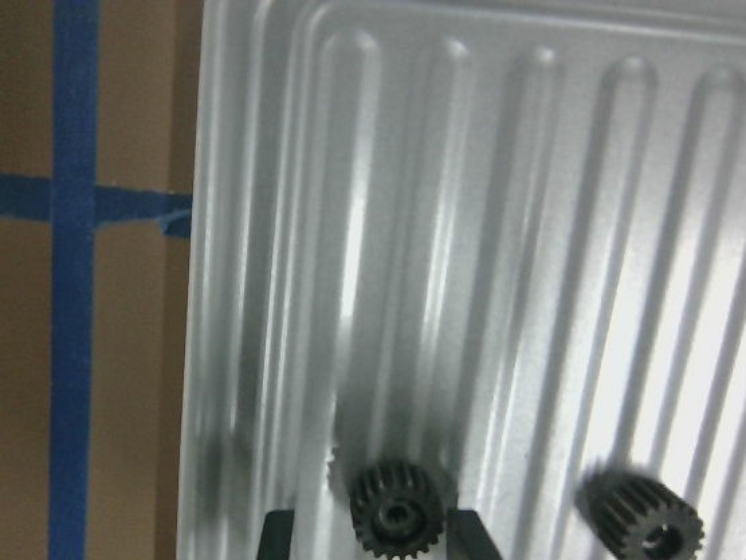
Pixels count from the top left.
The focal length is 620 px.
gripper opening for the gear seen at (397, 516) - 2.1 centimeters
